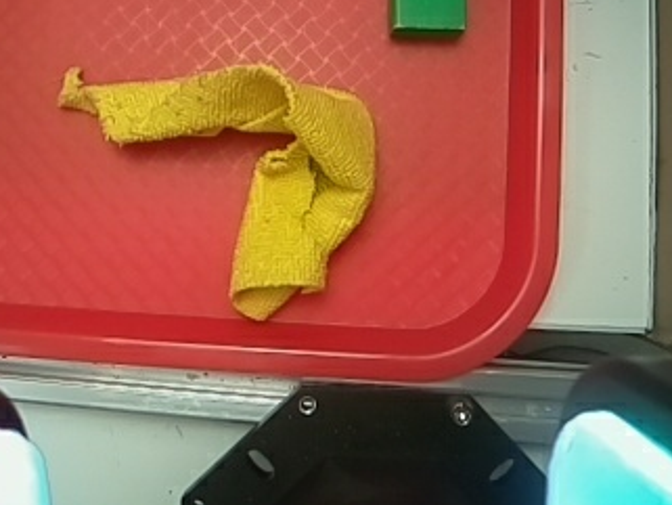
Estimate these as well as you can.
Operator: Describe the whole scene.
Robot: A yellow textured cloth lies bunched up on a red tray, with part of a green object visible at the top edge. The tray rests on a pale surface, and black gripper hardware with screws shows along the bottom of the view.
Operator: Where along the depth axis is the yellow cloth at (x=266, y=158), counting from the camera in m? No need to be exact.
Robot: Around 0.27 meters.
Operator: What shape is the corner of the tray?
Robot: Rounded
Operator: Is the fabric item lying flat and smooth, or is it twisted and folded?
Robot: It is twisted and folded over on itself.
